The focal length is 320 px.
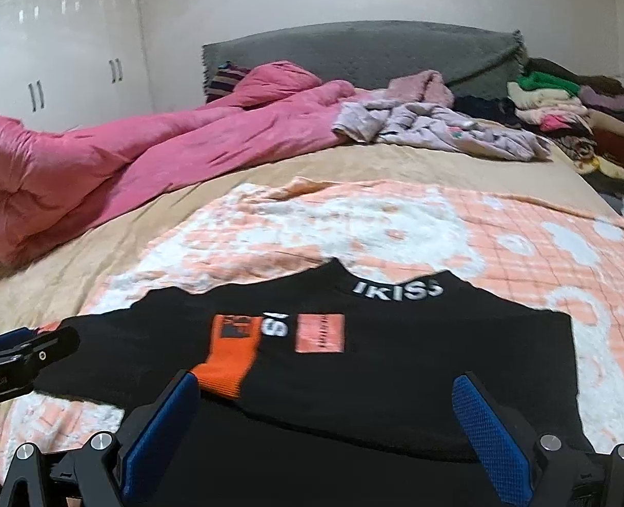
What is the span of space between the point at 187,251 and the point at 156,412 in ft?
1.404

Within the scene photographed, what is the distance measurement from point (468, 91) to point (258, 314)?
1902 millimetres

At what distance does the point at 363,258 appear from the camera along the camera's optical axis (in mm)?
396

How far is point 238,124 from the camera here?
0.909 metres

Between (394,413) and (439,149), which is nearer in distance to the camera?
(394,413)

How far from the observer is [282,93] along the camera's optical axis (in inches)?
60.11

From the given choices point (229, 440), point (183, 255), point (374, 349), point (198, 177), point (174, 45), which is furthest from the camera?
point (174, 45)

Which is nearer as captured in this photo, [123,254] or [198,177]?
[123,254]

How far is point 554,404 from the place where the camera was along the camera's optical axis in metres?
0.177

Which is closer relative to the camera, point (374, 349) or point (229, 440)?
point (229, 440)

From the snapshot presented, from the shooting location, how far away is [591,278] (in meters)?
0.314

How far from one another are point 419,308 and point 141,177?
31.71 inches

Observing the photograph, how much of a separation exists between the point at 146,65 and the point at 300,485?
3147 mm

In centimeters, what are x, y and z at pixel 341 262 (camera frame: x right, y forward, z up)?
(3.3, 35.2, -1.0)

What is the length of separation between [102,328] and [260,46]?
2.131 metres

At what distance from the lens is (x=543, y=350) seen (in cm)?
22.4

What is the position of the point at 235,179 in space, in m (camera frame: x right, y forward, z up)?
(-0.196, 0.780, 0.194)

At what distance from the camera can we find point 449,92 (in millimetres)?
1454

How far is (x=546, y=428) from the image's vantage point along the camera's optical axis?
16.3cm

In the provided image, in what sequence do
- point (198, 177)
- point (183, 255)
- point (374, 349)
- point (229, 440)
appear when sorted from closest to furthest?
point (229, 440) < point (374, 349) < point (183, 255) < point (198, 177)

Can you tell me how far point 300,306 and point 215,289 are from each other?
10.8 centimetres

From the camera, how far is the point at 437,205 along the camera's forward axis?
1.658 ft

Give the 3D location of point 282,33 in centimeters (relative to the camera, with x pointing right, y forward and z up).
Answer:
(-21.6, 176.6, 152.2)
